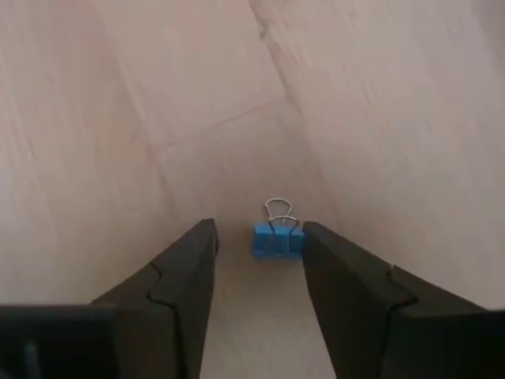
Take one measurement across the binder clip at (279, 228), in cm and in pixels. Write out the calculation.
Real span ≈ 1.5 cm
Opposite edges: (253, 228), (300, 229)
Span in the image = √((300 − 253)² + (229 − 228)²) = 47 px
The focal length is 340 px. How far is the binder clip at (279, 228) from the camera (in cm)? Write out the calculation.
Distance = focal length × real span ÷ span in the image = 340 × 1.5 ÷ 47 = 10.9 cm
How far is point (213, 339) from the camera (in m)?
0.108
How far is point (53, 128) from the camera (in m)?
0.104
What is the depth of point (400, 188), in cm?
10.8
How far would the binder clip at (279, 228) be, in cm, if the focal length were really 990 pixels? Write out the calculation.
Distance = focal length × real span ÷ span in the image = 990 × 1.5 ÷ 47 = 31.6 cm
